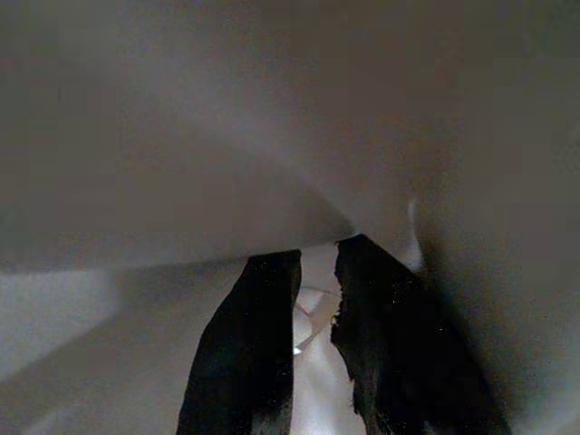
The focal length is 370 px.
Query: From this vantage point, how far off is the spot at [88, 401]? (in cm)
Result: Approx. 8.4 cm
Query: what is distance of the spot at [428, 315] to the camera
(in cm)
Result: Approx. 6.5 cm
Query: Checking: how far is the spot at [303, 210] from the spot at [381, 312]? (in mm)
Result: Approx. 24 mm
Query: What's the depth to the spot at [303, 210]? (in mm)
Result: Approx. 73 mm
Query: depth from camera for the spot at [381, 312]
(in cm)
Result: Approx. 6.5 cm
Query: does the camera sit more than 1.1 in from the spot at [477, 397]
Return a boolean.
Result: True
